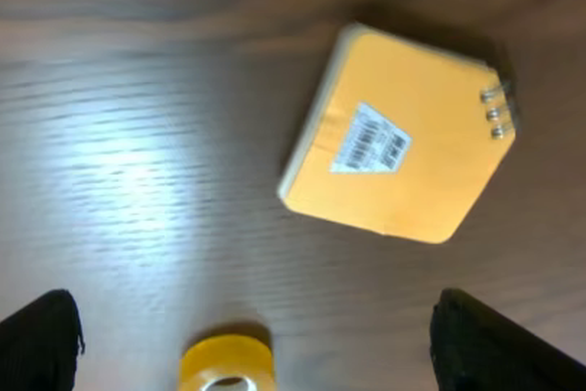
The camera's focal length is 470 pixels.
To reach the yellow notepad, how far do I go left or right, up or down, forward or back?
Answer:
0.061 meters right, 0.002 meters up, 0.100 meters forward
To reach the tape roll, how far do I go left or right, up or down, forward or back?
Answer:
0.015 meters left, 0.134 meters down, 0.108 meters forward
